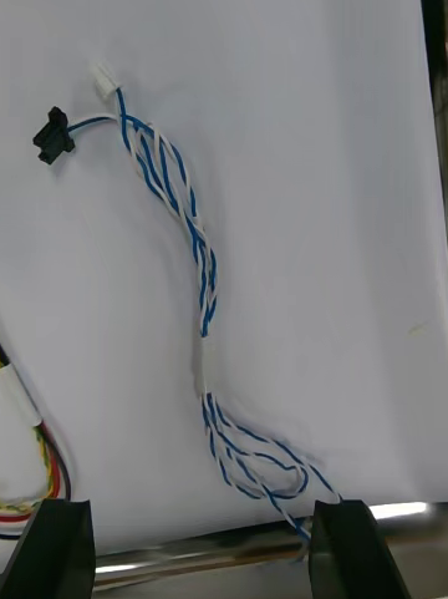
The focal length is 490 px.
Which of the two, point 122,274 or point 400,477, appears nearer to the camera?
point 122,274

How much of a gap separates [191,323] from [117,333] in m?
0.024

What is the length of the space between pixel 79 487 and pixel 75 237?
0.316 feet

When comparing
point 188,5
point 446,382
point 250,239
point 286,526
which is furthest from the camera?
point 286,526

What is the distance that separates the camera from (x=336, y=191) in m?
0.139

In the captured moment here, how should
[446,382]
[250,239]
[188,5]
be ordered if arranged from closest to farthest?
[188,5], [250,239], [446,382]

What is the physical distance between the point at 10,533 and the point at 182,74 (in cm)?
17.9

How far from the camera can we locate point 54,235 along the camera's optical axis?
0.143 meters

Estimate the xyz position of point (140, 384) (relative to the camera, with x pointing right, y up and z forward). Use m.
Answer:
(-0.028, -0.028, 0.164)

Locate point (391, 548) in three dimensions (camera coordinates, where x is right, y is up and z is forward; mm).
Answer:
(60, -89, 181)

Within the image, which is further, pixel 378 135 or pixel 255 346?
pixel 255 346

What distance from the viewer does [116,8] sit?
11.9cm

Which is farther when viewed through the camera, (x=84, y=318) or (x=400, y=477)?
(x=400, y=477)

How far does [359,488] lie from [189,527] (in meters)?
0.065

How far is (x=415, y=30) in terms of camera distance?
123 millimetres

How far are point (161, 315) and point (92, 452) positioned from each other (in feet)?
0.198

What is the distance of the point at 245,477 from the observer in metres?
0.180

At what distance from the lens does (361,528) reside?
0.096 metres

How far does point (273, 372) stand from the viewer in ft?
0.533

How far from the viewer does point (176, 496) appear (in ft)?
0.603

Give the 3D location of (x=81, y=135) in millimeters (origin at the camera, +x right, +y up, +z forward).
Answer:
(-39, 45, 131)

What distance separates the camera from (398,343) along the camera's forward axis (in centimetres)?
15.9
